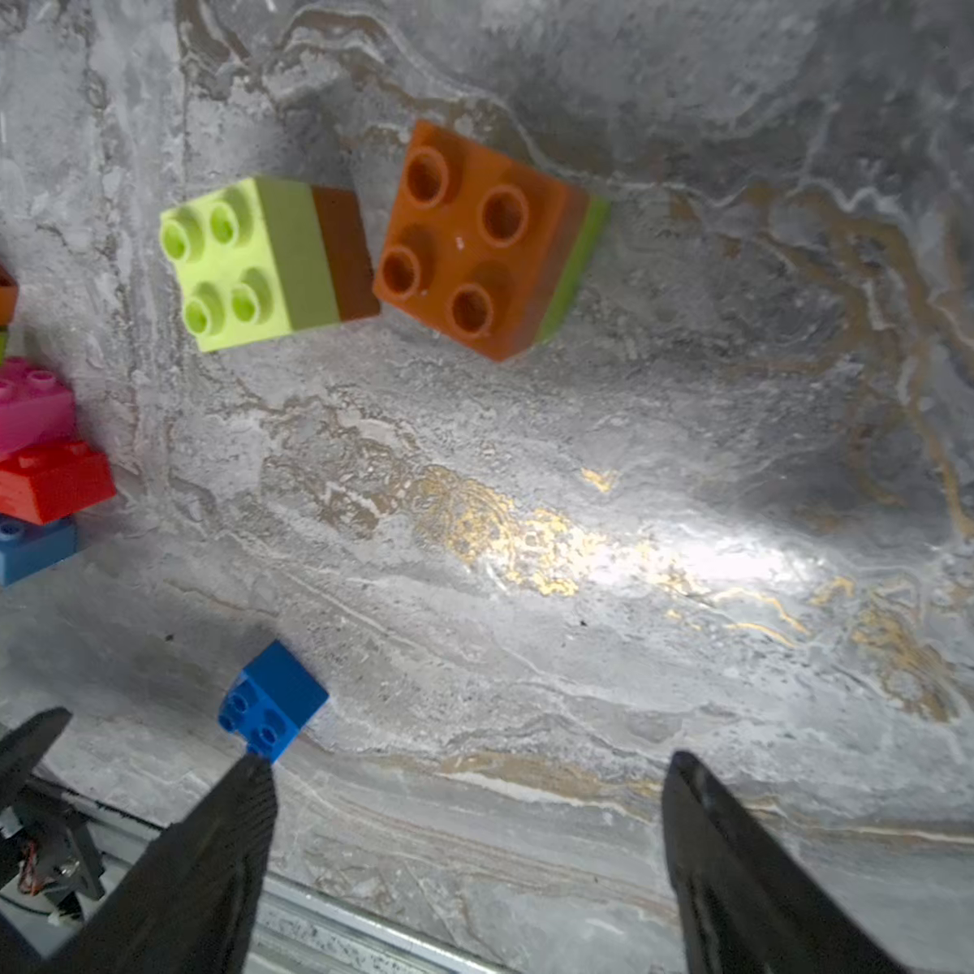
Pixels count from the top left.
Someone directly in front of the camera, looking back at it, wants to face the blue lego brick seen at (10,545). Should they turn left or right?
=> right
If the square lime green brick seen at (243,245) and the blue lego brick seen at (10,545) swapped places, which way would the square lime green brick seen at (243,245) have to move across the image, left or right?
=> left
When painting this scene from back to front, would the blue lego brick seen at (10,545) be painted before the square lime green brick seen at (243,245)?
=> yes
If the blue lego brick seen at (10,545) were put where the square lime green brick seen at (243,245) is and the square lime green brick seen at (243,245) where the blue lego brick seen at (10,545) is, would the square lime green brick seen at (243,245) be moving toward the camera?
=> no
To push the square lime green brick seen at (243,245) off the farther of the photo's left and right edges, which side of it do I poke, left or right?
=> left
